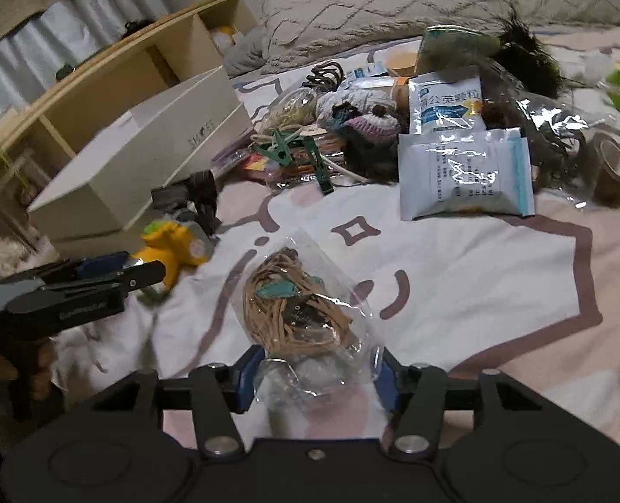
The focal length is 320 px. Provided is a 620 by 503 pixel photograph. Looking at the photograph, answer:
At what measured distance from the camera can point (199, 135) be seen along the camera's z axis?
41.3 cm

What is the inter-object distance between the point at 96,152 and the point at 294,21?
0.58 metres

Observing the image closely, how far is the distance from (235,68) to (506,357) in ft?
3.37

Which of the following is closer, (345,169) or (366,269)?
(366,269)

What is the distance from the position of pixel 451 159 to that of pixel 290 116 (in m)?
0.22

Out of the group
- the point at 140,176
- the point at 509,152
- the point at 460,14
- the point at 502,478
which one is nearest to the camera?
the point at 502,478

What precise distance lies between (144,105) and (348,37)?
487 mm

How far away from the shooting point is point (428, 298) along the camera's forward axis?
0.17 metres

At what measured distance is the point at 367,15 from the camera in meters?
0.61

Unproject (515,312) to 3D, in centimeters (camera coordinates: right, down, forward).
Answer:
(10.7, 3.0, 14.2)

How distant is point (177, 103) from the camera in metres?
0.37

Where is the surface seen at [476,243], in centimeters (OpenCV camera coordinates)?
(10.4, -0.7, 18.5)

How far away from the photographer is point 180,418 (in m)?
0.17

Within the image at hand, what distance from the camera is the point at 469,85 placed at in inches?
8.82

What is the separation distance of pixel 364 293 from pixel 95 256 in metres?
0.38

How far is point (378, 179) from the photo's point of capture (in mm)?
260

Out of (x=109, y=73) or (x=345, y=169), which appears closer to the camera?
(x=345, y=169)

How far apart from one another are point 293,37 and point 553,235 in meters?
0.80

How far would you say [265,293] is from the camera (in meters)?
0.15

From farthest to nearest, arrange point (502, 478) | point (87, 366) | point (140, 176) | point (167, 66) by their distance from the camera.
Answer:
point (167, 66) → point (140, 176) → point (87, 366) → point (502, 478)

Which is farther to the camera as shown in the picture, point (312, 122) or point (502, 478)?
point (312, 122)

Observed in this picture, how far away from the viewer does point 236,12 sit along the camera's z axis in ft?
3.70

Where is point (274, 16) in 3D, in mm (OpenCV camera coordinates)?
(-102, -647, 715)
